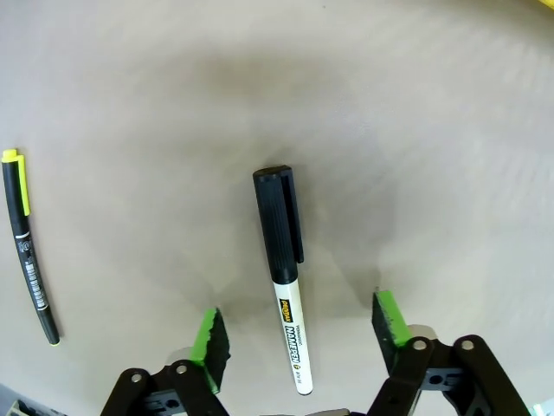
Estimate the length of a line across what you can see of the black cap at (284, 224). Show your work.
Physical size ≈ 1.5 cm
Opposite edges: (262, 228), (298, 222)
Size in the image = sqrt((298 - 262)^2 + (228 - 222)^2) = 36 px
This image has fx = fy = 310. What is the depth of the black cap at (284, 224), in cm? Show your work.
Distance from the camera = focal length * physical size / size in the image = 310 * 1.5 / 36 = 12.9 cm
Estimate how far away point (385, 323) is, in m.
0.113
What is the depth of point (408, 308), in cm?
15.7
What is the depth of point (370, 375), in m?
0.176
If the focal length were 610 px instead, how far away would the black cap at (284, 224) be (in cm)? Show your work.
Distance from the camera = focal length * physical size / size in the image = 610 * 1.5 / 36 = 25.4 cm
